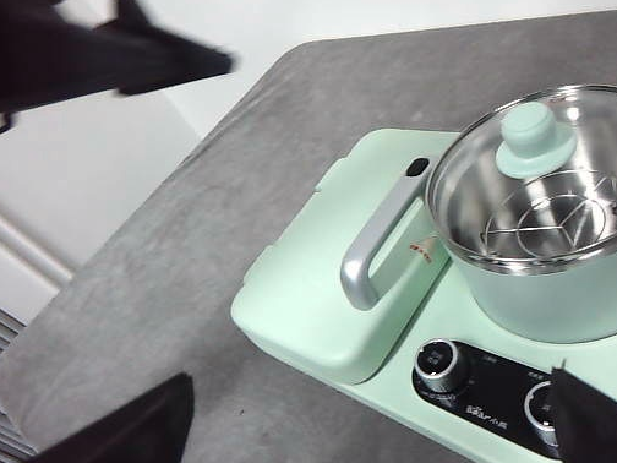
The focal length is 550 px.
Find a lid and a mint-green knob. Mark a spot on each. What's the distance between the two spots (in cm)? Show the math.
Lid: at (558, 203), depth ≈ 40.2 cm
Mint-green knob: at (539, 145), depth ≈ 32.5 cm
Gap across the image ≈ 4.6 cm
Depth gap = 40.2 - 32.5 = 7.7 cm
Total distance = sqrt(gap across the image^2 + depth gap^2) = sqrt(4.6^2 + 7.7^2) = 9.0 cm
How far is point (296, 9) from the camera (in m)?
0.992
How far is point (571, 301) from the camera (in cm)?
33.3
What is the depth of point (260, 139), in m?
0.881
